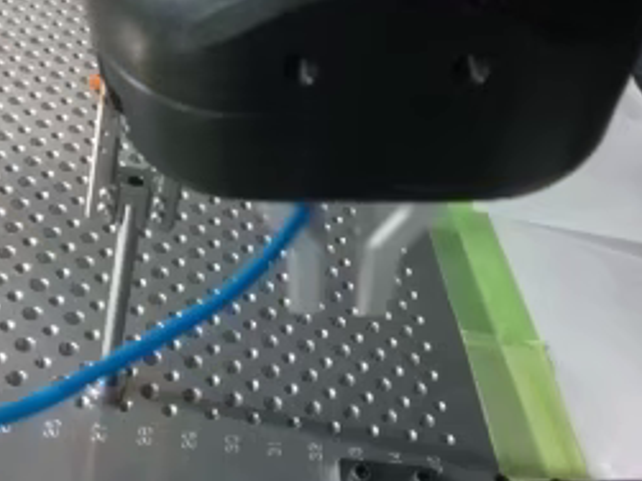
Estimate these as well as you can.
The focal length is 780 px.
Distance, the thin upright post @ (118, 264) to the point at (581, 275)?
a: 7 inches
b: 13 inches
b
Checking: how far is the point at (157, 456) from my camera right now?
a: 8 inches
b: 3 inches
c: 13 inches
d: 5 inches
c
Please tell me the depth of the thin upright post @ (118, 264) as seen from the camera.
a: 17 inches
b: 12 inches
b
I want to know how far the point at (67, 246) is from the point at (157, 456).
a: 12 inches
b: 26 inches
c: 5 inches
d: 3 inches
c
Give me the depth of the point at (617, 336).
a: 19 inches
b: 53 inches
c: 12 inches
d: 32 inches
a
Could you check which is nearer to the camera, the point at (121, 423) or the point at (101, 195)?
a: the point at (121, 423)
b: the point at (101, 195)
b
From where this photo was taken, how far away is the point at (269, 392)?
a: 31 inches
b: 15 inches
b
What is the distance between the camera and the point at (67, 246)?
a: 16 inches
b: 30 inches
a
